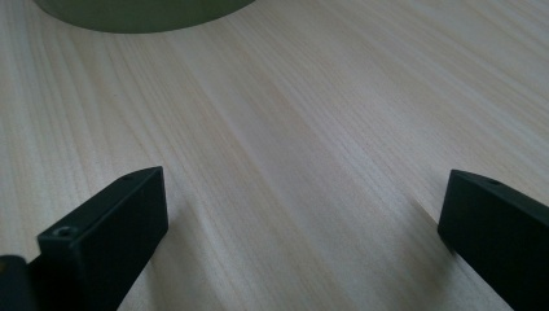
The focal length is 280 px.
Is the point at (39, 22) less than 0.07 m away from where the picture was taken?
Nope
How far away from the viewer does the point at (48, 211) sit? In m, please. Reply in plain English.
The point at (48, 211) sits about 0.105 m away.
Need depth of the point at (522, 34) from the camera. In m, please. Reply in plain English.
0.144 m.
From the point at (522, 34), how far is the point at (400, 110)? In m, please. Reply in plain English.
Somewhere around 0.086 m.
